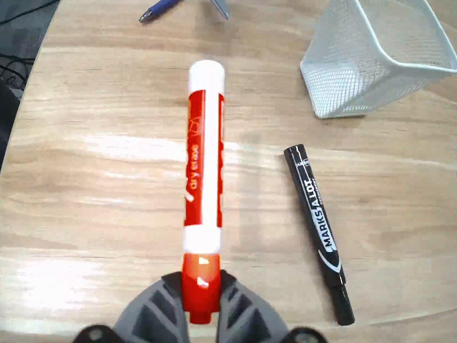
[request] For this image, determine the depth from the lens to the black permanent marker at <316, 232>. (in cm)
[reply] 23.0 cm
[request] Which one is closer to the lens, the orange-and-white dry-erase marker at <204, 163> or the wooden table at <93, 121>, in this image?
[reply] the orange-and-white dry-erase marker
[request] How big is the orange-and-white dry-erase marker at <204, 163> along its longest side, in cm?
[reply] 11.7 cm
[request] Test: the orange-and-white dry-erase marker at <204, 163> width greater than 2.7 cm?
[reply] no
